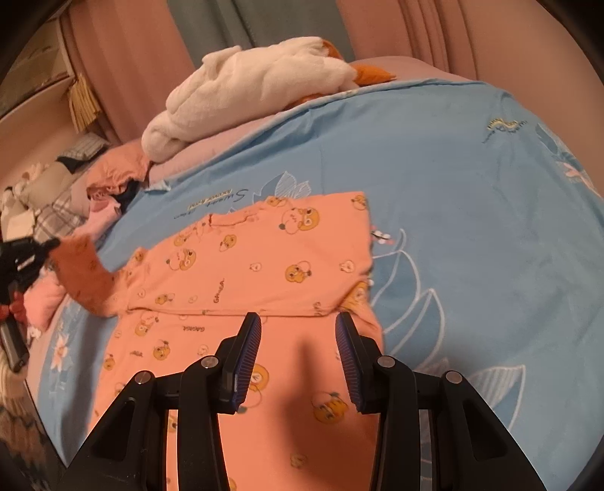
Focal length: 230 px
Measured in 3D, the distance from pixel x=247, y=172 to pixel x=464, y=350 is 44.4 centimetres.
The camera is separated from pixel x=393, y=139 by 33.3 centimetres.
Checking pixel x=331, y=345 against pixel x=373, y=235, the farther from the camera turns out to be pixel x=373, y=235.
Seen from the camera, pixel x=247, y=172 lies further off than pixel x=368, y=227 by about 19.8 centimetres.
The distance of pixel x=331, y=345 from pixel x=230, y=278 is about 14.0 centimetres.
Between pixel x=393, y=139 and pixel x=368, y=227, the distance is 21.5 centimetres.
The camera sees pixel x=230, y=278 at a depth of 25.1 centimetres.
